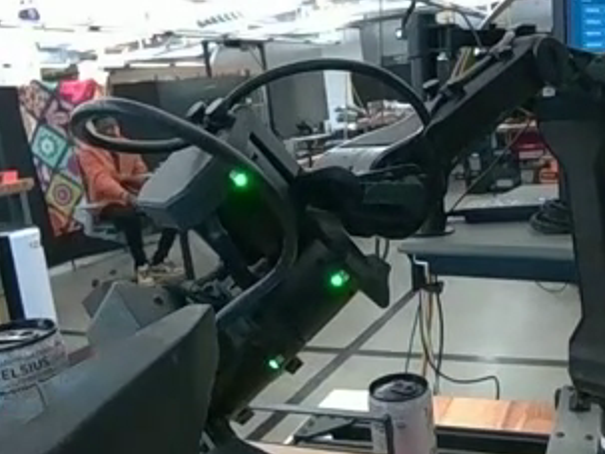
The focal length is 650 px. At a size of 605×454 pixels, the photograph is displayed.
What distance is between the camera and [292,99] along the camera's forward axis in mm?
5489

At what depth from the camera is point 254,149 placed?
0.34 metres

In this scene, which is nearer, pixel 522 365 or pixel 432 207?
pixel 432 207

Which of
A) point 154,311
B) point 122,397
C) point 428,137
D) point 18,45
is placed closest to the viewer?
point 122,397

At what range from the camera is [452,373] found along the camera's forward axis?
2.88m

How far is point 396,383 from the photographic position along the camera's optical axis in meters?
0.58

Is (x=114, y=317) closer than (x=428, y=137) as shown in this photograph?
Yes

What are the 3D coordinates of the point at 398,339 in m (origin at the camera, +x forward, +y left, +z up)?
(3.362, -0.507, -0.585)

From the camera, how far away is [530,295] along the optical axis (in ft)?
12.02

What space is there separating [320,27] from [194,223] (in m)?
5.48

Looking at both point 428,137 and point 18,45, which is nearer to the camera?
point 428,137

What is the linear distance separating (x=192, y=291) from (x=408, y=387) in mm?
287

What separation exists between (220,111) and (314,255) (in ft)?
0.30

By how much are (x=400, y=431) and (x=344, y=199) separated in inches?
10.40

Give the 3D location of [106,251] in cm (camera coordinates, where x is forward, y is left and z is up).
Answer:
(575.9, 166.9, -20.6)

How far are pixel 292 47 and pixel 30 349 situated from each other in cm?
539.4

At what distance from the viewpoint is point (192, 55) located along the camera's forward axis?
564.1 cm

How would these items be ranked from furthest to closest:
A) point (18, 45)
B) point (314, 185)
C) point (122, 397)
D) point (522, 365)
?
1. point (18, 45)
2. point (522, 365)
3. point (314, 185)
4. point (122, 397)

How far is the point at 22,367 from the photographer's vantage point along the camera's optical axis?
36.7cm

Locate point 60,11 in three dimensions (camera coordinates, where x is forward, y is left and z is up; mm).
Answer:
(5502, 1974, 1777)

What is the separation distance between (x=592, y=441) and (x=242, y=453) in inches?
19.27

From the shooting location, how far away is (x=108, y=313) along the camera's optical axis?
33.4 cm

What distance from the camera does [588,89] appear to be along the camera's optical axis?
1.599 feet
